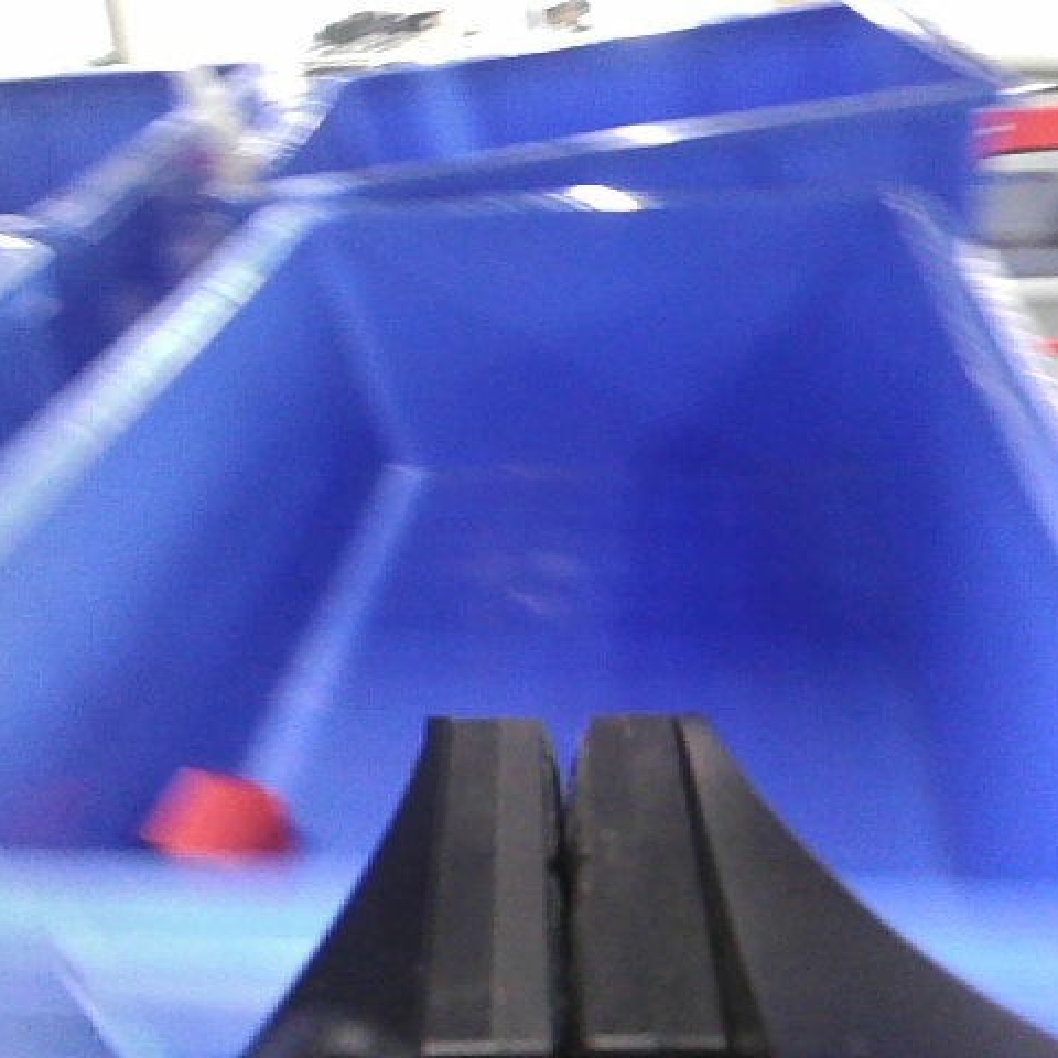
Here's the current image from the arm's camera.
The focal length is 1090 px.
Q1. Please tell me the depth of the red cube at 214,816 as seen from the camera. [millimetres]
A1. 419 mm

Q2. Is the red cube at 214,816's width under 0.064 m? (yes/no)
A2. yes

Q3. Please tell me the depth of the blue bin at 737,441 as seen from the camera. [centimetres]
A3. 66.3 cm

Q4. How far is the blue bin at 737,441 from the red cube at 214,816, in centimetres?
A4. 37.6 cm

